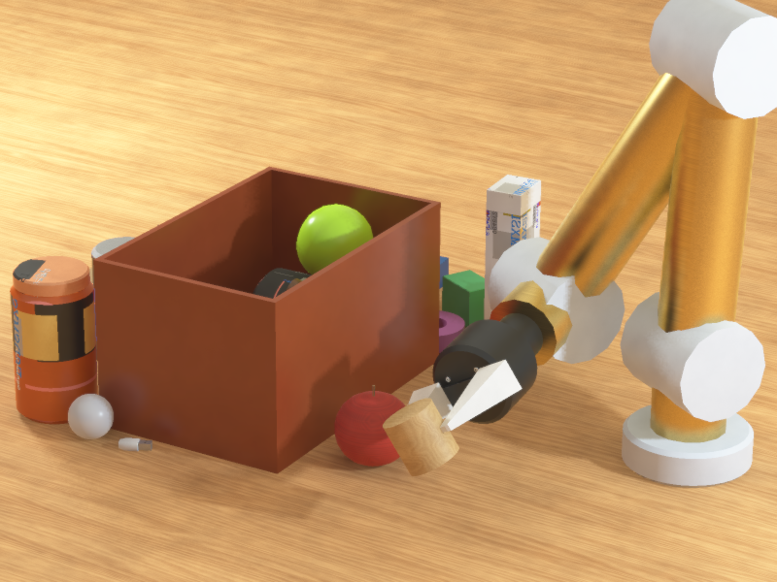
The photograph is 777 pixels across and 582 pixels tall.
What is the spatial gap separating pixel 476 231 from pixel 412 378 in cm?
41.4

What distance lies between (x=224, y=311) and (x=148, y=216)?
0.664 meters

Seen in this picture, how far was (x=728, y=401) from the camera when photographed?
239.4 centimetres

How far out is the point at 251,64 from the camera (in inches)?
140.90

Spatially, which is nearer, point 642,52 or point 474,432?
point 474,432

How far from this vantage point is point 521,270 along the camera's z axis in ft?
8.173

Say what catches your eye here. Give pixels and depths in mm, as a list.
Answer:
- cylinder (421, 436): 2282 mm
- block (463, 295): 2740 mm

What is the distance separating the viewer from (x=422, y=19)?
3777mm

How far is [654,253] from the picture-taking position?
2944 millimetres

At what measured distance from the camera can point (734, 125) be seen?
2.308m

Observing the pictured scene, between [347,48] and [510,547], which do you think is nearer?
[510,547]

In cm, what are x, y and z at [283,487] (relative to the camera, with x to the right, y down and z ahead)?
(-9.5, 17.8, 240.6)

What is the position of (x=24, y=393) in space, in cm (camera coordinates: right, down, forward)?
(-34.5, 9.7, 252.0)

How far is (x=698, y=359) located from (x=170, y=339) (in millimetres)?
484

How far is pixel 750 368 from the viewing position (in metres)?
2.393

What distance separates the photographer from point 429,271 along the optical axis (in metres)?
2.615

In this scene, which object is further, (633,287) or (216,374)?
(633,287)

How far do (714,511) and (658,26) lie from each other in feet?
1.422
